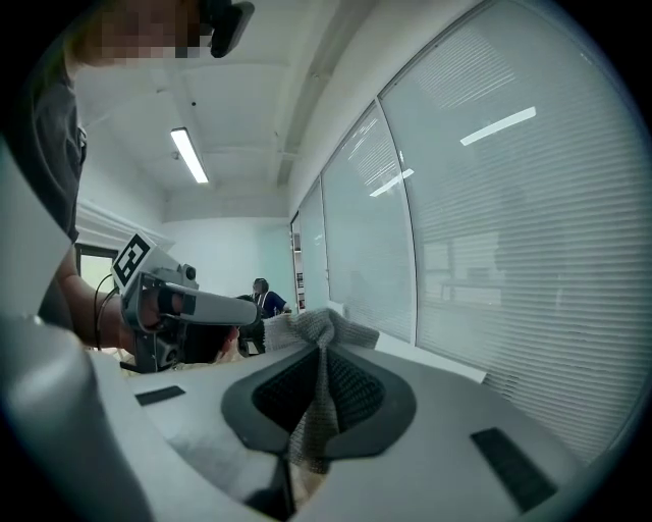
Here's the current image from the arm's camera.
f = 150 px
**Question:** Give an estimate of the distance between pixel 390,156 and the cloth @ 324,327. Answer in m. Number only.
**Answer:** 1.05

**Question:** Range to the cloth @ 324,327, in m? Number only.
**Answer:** 0.11

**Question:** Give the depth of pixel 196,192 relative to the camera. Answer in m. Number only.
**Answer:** 2.71

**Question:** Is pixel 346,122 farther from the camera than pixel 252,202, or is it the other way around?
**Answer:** pixel 252,202

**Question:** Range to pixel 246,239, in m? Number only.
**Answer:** 3.09

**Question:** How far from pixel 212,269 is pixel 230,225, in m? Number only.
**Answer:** 1.01

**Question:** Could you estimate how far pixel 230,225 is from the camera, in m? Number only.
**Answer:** 2.99

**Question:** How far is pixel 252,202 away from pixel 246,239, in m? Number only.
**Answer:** 0.87

